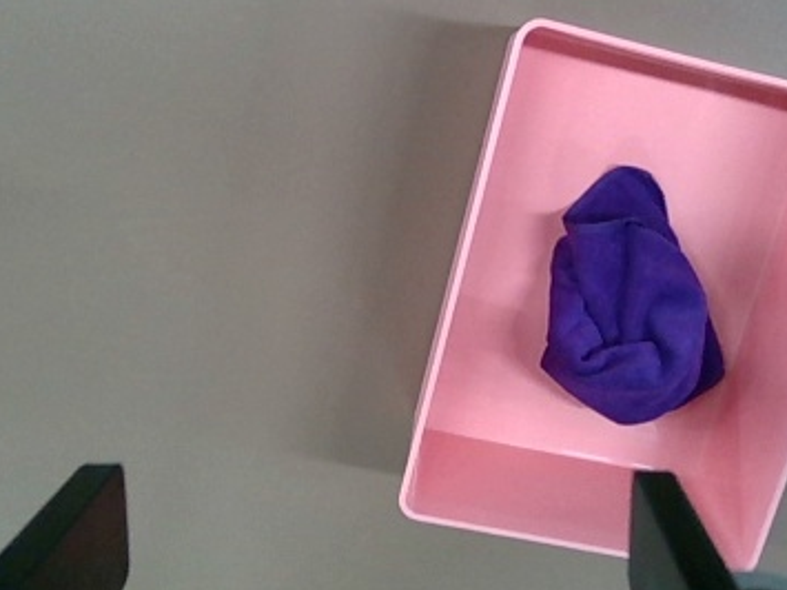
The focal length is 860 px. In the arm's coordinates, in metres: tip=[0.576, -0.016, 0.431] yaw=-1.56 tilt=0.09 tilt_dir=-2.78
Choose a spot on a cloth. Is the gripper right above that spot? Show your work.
Cloth: pixel (626, 329)
Where the gripper would land: (403, 139)
Gap right in the image ≈ 0.147 m
Gap up in the image ≈ -0.124 m
Image right, in the arm's axes = (cos(yaw), sin(yaw)) = (cos(-1.56), sin(-1.56)) = (0.011, -1.000)
Image up, in the arm's axes = (-sin(yaw), cos(yaw)) = (1.000, 0.011)
Move = gap right × image right + gap up × image up = 0.147 × (0.011, -1.000) + (-0.124) × (1.000, 0.011) = (-0.122, -0.148) m
New position = tip + move = (0.576, -0.016) + (-0.122, -0.148) = (0.454, -0.164) m
Length of the move = √((-0.122)² + (-0.148)²) = 0.192 m
Lined up (within 0.02 m)? 0.192 ≥ 0.02, so no
